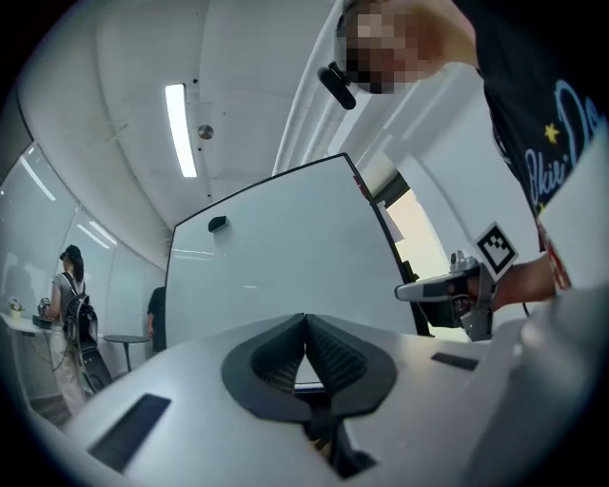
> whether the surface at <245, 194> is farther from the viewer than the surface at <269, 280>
yes
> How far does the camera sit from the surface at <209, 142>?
1621mm
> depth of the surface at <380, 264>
436mm
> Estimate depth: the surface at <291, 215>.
586mm
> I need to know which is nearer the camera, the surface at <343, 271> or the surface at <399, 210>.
the surface at <343, 271>
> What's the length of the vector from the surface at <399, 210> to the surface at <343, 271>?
786mm
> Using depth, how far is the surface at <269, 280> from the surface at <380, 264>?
391mm
